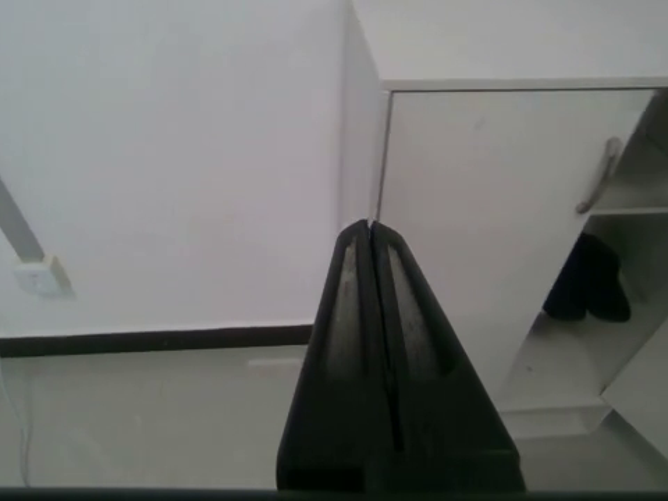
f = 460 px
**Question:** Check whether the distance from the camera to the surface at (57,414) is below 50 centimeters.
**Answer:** nope

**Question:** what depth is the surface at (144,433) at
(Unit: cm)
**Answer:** 92.6

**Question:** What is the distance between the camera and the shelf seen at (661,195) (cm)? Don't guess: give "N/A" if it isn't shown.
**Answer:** 60.8

